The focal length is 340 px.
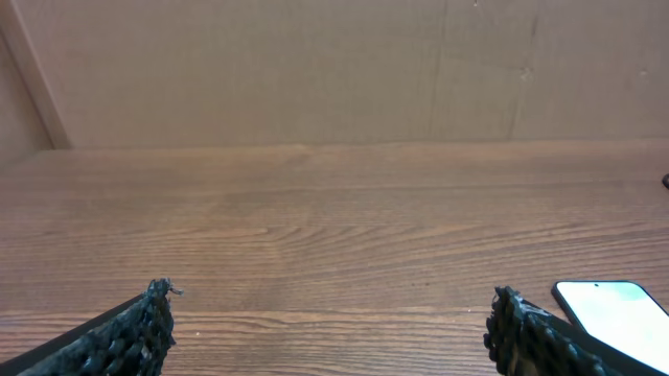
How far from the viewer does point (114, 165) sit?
1.865ft

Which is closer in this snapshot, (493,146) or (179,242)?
(179,242)

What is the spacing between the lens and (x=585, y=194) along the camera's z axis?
1.475 ft

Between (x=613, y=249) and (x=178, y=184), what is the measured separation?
21.84 inches

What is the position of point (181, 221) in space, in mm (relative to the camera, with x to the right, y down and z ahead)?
(-192, 41, 423)

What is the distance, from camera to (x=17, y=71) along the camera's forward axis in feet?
1.922

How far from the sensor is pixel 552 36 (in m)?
0.536

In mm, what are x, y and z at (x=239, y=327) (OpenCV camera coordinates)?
(-81, 118, 288)

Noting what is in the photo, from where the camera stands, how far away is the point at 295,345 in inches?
10.70

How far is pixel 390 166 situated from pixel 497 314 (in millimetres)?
451

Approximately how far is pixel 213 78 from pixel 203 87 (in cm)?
2.5

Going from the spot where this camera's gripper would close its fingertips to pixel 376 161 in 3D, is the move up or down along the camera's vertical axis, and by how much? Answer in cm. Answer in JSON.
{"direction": "up", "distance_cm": 7.8}

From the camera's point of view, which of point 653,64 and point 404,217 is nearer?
point 404,217

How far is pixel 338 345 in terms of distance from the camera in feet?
0.888

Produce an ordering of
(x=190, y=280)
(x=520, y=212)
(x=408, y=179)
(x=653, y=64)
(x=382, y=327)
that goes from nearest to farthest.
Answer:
1. (x=382, y=327)
2. (x=190, y=280)
3. (x=520, y=212)
4. (x=408, y=179)
5. (x=653, y=64)

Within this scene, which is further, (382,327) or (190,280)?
(190,280)

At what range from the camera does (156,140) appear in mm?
624

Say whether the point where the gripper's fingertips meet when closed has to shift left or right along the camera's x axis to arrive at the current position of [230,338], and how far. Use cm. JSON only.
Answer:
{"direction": "left", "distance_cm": 8.5}

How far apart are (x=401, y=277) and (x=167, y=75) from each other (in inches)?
19.88

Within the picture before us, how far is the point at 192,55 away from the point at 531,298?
576 mm

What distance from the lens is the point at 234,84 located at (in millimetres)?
575

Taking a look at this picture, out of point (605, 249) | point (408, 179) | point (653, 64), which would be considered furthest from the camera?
point (653, 64)

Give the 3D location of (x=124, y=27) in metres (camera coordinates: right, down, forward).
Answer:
(-0.335, -0.257, 0.535)

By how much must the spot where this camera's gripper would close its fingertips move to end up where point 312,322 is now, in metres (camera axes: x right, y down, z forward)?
(-0.019, 0.081, 0.195)

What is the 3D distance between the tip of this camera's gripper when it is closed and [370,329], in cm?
20.7

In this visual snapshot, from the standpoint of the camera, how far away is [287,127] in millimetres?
611

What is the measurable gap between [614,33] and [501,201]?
357 mm
